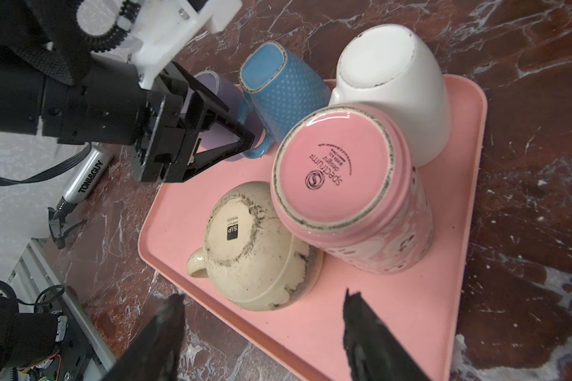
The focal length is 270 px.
[request] Leaving out the nearer of the pink mug at <347, 192> and the blue mug at <285, 91> to the camera, is the pink mug at <347, 192> the one left?
A) yes
B) no
[reply] B
[request] Rotating the image by a half turn, which half holds the cup, left or right?
A) left
B) right
[reply] A
[request] Horizontally speaking, is the blue mug at <285, 91> between the cup and the left edge of the image?
A) yes
B) no
[reply] A
[request] If the items were listed from top to bottom as they appear in the image, would the blue mug at <285, 91> come before the pink mug at <347, 192>?
A) no
B) yes
[reply] B
[request] If the blue mug at <285, 91> were put where the pink mug at <347, 192> is and the pink mug at <347, 192> where the blue mug at <285, 91> is, would the pink mug at <347, 192> be moving toward the camera?
A) no
B) yes
[reply] A
